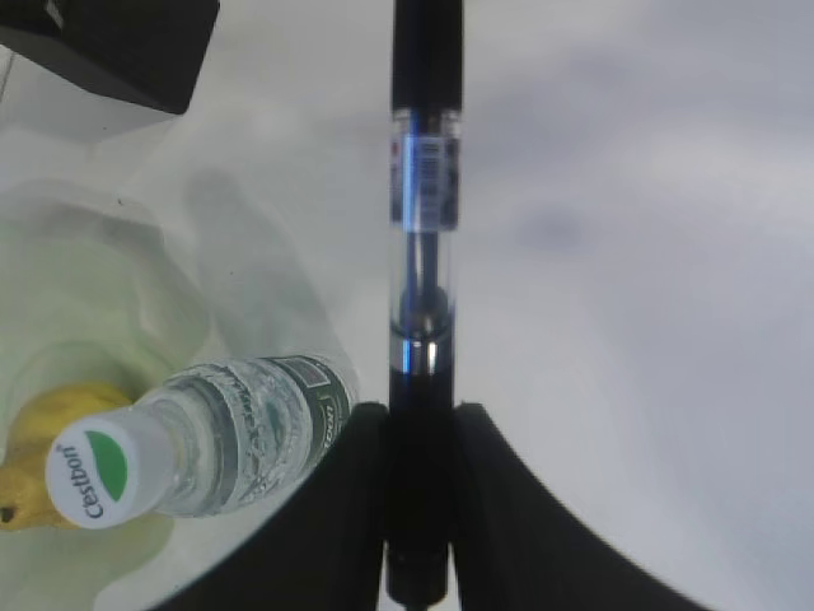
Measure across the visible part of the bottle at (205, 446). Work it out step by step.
Physical size ≈ 5.4 cm
Edges: (174, 376), (234, 509)
Apparent size = √((234 − 174)² + (509 − 376)²) = 146 px
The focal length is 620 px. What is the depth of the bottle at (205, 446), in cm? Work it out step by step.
Distance from the camera = focal length × physical size ÷ apparent size = 620 × 5.4 ÷ 146 = 22.9 cm
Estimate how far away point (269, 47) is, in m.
0.374
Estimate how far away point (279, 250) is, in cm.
36.2
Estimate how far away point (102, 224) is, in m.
0.389
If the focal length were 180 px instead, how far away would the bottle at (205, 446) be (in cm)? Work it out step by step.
Distance from the camera = focal length × physical size ÷ apparent size = 180 × 5.4 ÷ 146 = 6.7 cm
